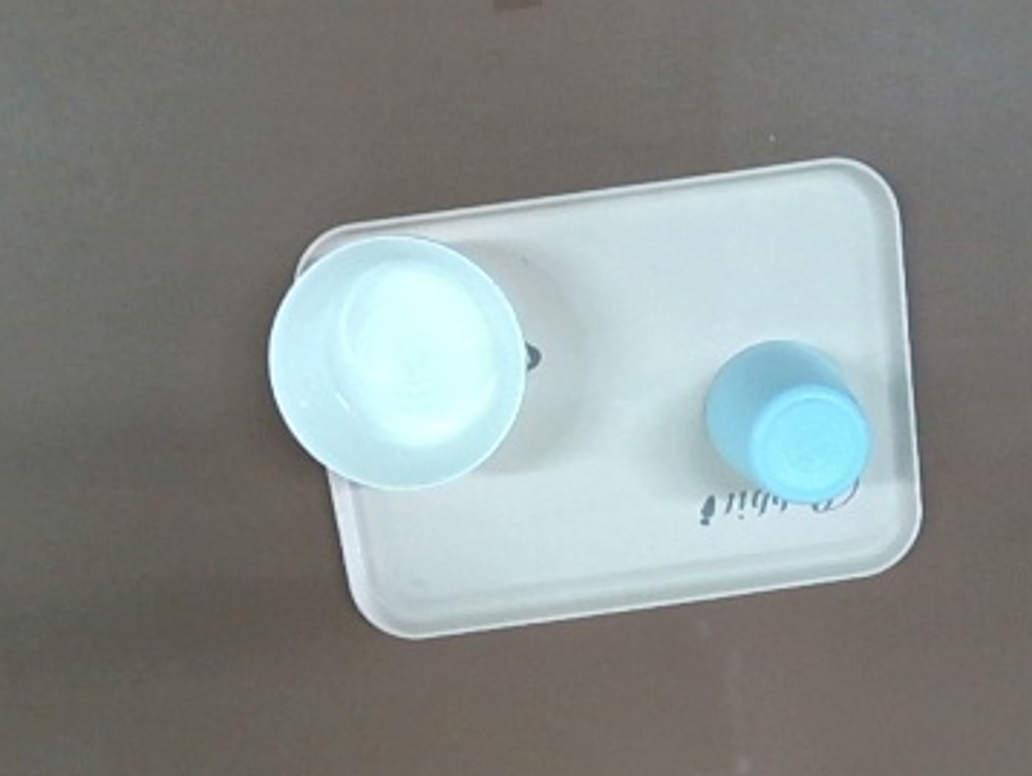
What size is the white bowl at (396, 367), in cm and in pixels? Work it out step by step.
Physical span ~ 11.8 cm
Edges: (269, 363), (523, 363)
Span in pixels = 523 - 269 = 254 px
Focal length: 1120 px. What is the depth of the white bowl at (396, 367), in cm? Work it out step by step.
Depth = focal length * physical span / span in pixels = 1120 * 11.8 / 254 = 52.0 cm
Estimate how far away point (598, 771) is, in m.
0.63
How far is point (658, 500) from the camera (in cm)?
59.7
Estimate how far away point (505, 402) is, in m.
0.53
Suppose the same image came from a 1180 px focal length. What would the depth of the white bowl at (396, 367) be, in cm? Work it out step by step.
Depth = focal length * physical span / span in pixels = 1180 * 11.8 / 254 = 54.8 cm
